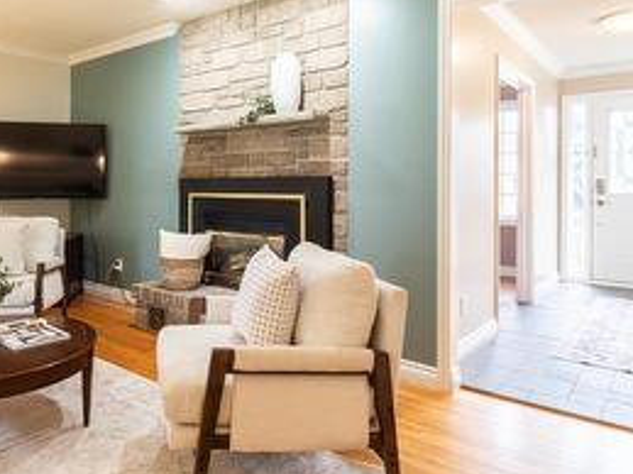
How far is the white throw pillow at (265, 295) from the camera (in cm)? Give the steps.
Opposite edges: (268, 246), (248, 344)
True size ≈ 37.9 cm
Size in the image = √((268 - 248)² + (344 - 246)²) = 100 px
Focal length ≈ 510 px
Distance from the camera = focal length · true size / size in the image = 510 · 37.9 / 100 = 193.3 cm
